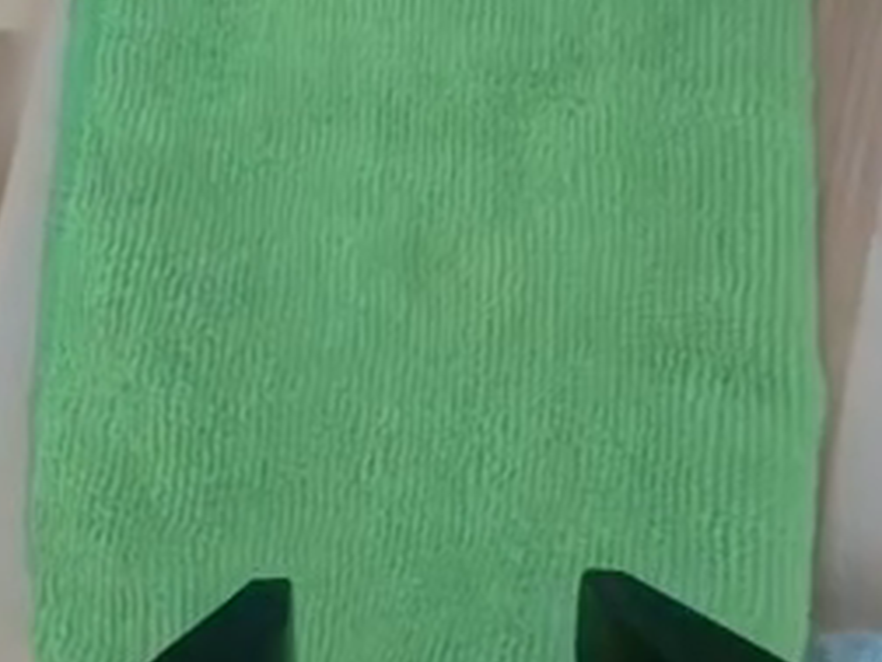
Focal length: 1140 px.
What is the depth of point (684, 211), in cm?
20.6
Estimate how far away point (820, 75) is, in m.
0.202
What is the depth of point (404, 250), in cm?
22.0
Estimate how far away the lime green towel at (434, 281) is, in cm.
22.5
